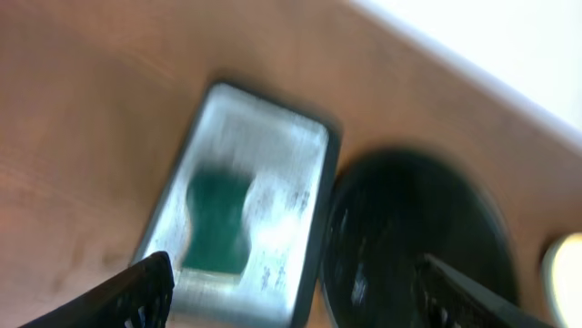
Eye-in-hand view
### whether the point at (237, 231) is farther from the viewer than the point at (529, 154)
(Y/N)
N

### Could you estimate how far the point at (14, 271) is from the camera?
26.5 centimeters

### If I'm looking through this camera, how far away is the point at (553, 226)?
57.8 centimeters

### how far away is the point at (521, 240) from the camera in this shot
53.1 centimeters

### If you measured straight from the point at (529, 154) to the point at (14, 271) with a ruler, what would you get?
84.3 centimeters

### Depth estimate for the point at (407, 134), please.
50.1 centimeters

